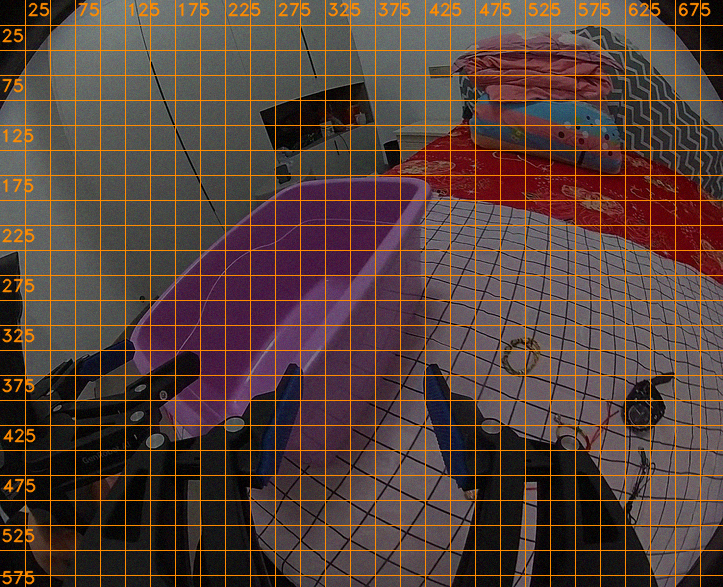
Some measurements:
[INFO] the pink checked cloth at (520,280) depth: 410 mm
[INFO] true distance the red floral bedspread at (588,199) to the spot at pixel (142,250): 1837 mm
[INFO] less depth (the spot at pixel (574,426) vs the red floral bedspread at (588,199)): The spot at pixel (574,426)
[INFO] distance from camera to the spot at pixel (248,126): 1231 mm
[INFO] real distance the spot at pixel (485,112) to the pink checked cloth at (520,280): 792 mm
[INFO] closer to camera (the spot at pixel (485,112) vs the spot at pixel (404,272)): The spot at pixel (404,272)
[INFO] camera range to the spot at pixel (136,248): 1025 mm
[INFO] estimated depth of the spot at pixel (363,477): 267 mm
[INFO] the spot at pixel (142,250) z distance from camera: 1056 mm
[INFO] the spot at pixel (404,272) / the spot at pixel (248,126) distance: 1519 mm
